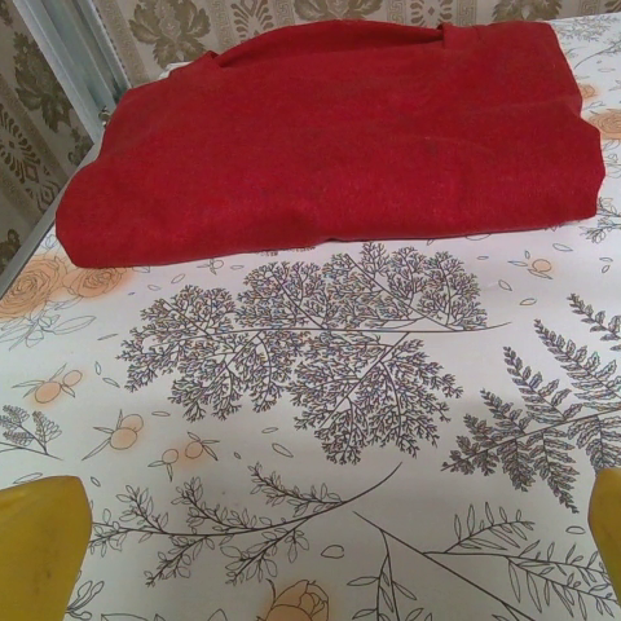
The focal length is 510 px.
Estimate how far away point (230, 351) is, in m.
0.210
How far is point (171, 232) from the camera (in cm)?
23.4
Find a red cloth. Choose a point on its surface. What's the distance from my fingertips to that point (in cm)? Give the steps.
Where the fingertips would meet: pixel (337, 495), depth: about 9.4 cm
Red cloth: pixel (318, 132), depth: about 23.9 cm
Ahead = object depth - fingertip depth = 23.9 - 9.4 = 14.5 cm
Right of the fingertips: about -0.6 cm
Down from the fingertips: about -11.9 cm
Straight-line distance = sqrt(ahead^2 + right^2 + down^2) = sqrt(14.5^2 + (-0.6)^2 + (-11.9)^2) = 18.8 cm
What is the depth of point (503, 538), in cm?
14.8
